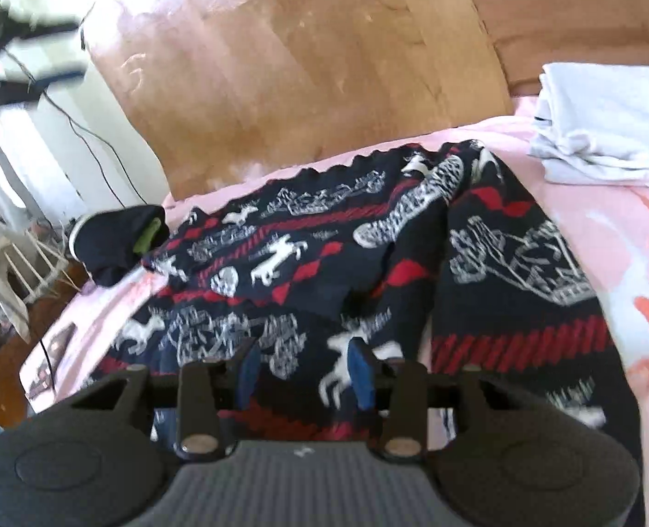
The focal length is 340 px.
- Nearer to camera: the spot at (339, 79), or the spot at (61, 212)?
- the spot at (339, 79)
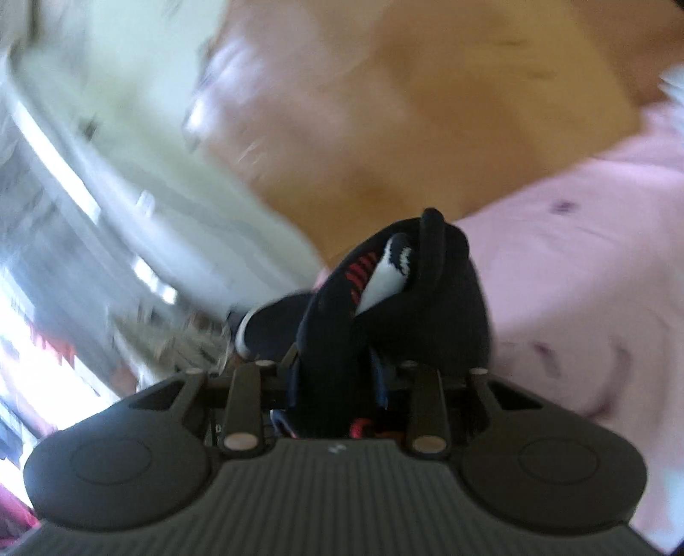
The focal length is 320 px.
- Nearer to camera: the spot at (584, 216), or the spot at (209, 351)?
- the spot at (584, 216)
